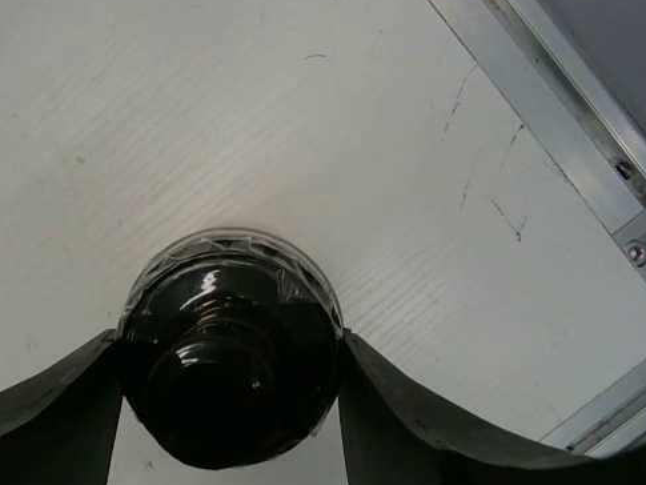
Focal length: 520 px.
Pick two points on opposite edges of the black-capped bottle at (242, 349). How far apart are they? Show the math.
Physical size ≈ 5.2 cm
Edge pixels: (131, 349), (338, 349)
Size in pixels = 338 - 131 = 207 px
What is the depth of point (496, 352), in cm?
23.5
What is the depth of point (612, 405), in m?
0.242
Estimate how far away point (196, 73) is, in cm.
22.8
